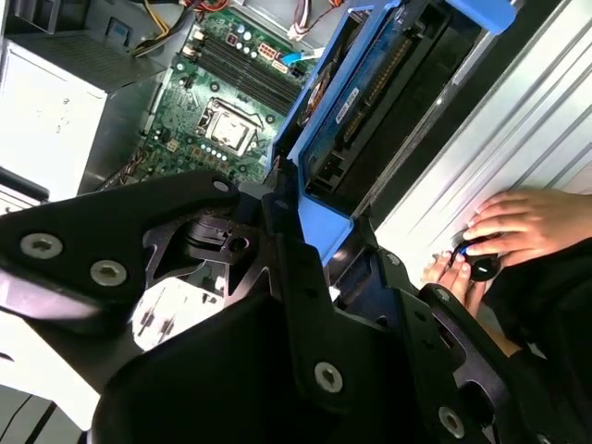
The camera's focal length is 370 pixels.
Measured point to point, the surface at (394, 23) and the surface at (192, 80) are 353mm apart.
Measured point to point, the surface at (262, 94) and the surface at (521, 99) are 320mm apart.
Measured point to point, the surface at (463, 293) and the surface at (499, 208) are 127mm apart.
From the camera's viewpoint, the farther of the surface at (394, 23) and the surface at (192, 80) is the surface at (192, 80).
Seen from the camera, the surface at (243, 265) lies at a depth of 111mm.
